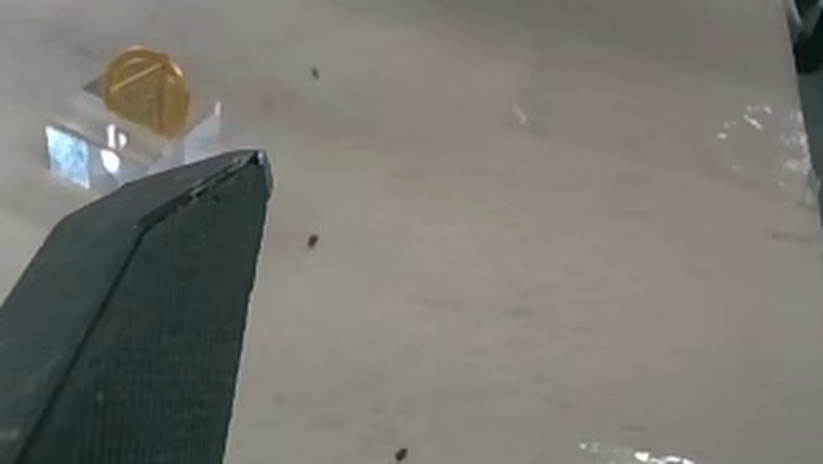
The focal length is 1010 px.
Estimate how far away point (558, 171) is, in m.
0.27
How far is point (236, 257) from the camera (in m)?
0.09
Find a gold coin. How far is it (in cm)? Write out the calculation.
Location: (143, 84)
Opposite edges: (106, 68), (189, 107)
Span in the image = √((189 - 106)² + (107 - 68)²) = 92 px
Real span ≈ 2.1 cm
Depth = focal length × real span / span in the image = 1010 × 2.1 / 92 = 23.1 cm
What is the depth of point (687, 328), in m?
0.24
